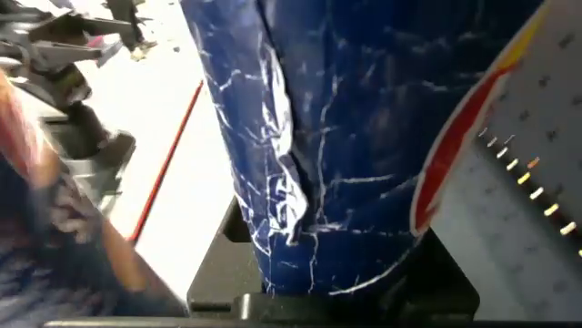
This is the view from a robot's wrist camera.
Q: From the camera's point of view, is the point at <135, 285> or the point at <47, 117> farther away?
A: the point at <47, 117>
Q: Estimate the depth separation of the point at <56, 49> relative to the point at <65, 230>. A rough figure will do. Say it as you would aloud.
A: twenty-six centimetres
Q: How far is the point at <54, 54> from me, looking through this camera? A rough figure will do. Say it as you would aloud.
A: thirty-seven centimetres
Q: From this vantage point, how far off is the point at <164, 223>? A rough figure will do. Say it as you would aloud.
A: thirty centimetres
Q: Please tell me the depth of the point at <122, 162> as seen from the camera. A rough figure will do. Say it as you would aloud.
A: fifty-four centimetres
